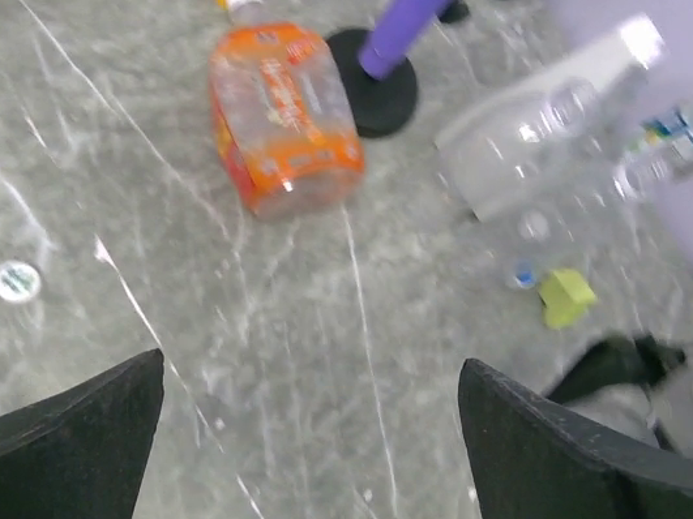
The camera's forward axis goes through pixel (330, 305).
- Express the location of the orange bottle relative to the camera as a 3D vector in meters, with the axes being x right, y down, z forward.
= (-0.033, -0.126, 0.388)
